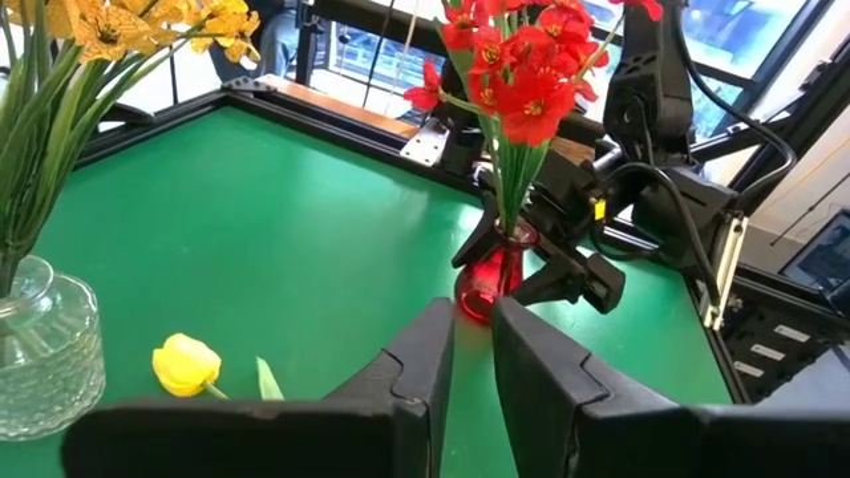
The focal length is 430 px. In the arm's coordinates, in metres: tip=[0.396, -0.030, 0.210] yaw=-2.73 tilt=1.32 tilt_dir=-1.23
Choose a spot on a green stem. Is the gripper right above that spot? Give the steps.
Green stem: at (207, 385)
Spot straight below the gripper: below the picture
Gap right in the picture ≈ -0.111 m
Gap up in the picture ≈ 0.105 m
Picture right, in the arm's axes = (cos(yaw), sin(yaw)) = (cos(-2.73), sin(-2.73)) = (-0.916, -0.400)
Picture up, in the arm's axes = (-sin(yaw), cos(yaw)) = (0.400, -0.916)
Move = gap right · picture right + gap up · picture up = -0.111 · (-0.916, -0.400) + 0.105 · (0.400, -0.916) = (0.144, -0.052) m
Target = tip + move = (0.396, -0.030) + (0.144, -0.052) = (0.540, -0.082) m
Distance to move = √(0.144² + (-0.052)²) = 0.153 m
Lined up (within 0.02 m)? 0.153 ≥ 0.02, so no
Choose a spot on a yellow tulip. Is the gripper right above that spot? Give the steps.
Yellow tulip: at (187, 364)
Spot straight below the gripper: below the picture
Gap right in the picture ≈ -0.125 m
Gap up in the picture ≈ 0.108 m
Picture right, in the arm's axes = (cos(yaw), sin(yaw)) = (cos(-2.73), sin(-2.73)) = (-0.916, -0.400)
Picture up, in the arm's axes = (-sin(yaw), cos(yaw)) = (0.400, -0.916)
Move = gap right · picture right + gap up · picture up = -0.125 · (-0.916, -0.400) + 0.108 · (0.400, -0.916) = (0.158, -0.049) m
Target = tip + move = (0.396, -0.030) + (0.158, -0.049) = (0.554, -0.079) m
Distance to move = √(0.158² + (-0.049)²) = 0.165 m
Lined up (within 0.02 m)? 0.165 ≥ 0.02, so no
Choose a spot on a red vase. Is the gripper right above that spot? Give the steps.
Red vase: at (492, 276)
Spot straight below the gripper: below the picture
Gap right in the picture ≈ 0.091 m
Gap up in the picture ≈ 0.226 m
Picture right, in the arm's axes = (cos(yaw), sin(yaw)) = (cos(-2.73), sin(-2.73)) = (-0.916, -0.400)
Picture up, in the arm's axes = (-sin(yaw), cos(yaw)) = (0.400, -0.916)
Move = gap right · picture right + gap up · picture up = 0.091 · (-0.916, -0.400) + 0.226 · (0.400, -0.916) = (0.007, -0.243) m
Target = tip + move = (0.396, -0.030) + (0.007, -0.243) = (0.403, -0.273) m
Distance to move = √(0.007² + (-0.243)²) = 0.243 m
Lined up (within 0.02 m)? 0.243 ≥ 0.02, so no
